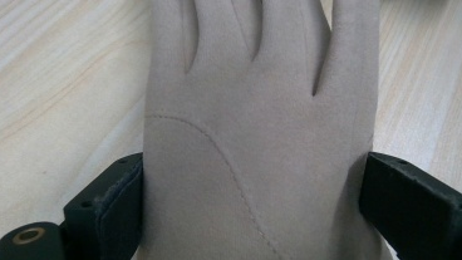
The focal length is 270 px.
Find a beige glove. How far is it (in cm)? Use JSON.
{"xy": [260, 235], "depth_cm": 7.9}
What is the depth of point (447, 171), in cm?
11.9
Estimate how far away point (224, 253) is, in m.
0.077
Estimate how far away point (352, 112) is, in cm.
9.5
